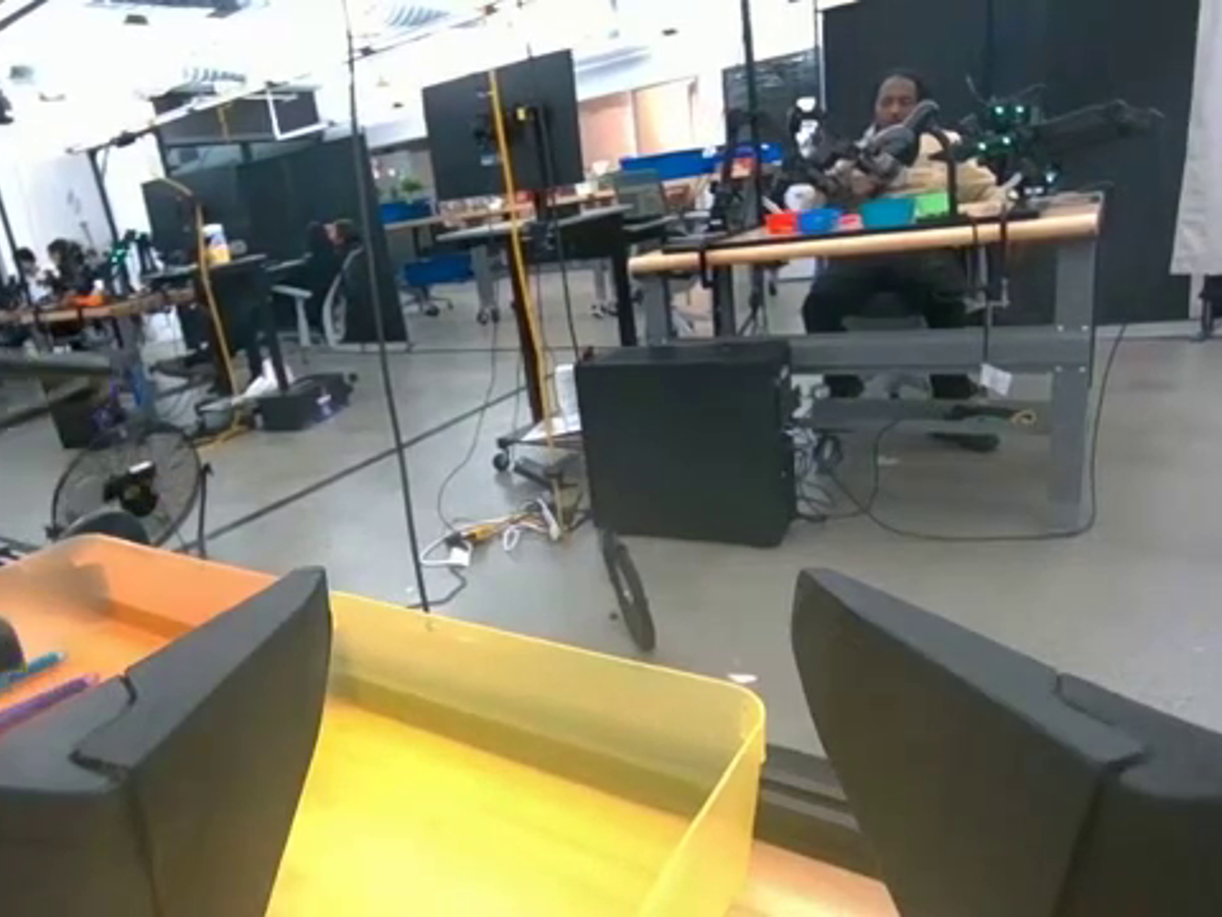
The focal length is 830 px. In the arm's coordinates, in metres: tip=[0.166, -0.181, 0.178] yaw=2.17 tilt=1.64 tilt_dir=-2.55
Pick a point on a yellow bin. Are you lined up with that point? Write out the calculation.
Yellow bin: pixel (523, 739)
Spot straight below the gripper: below the picture
Offset right in the picture: about -0.020 m
Offset up in the picture: about 0.233 m
Picture right, in the arm's axes = (cos(yaw), sin(yaw)) = (cos(2.17), sin(2.17)) = (-0.564, 0.826)
Picture up, in the arm's axes = (-sin(yaw), cos(yaw)) = (-0.826, -0.564)
Move = offset right * picture right + offset up * picture up = -0.020 * (-0.564, 0.826) + 0.233 * (-0.826, -0.564) = (-0.181, -0.148) m
Target = tip + move = (0.166, -0.181) + (-0.181, -0.148) = (-0.015, -0.329) m
Distance to move = sqrt((-0.181)^2 + (-0.148)^2) = 0.234 m
Lined up (within 0.02 m)? 0.234 >= 0.02, so no
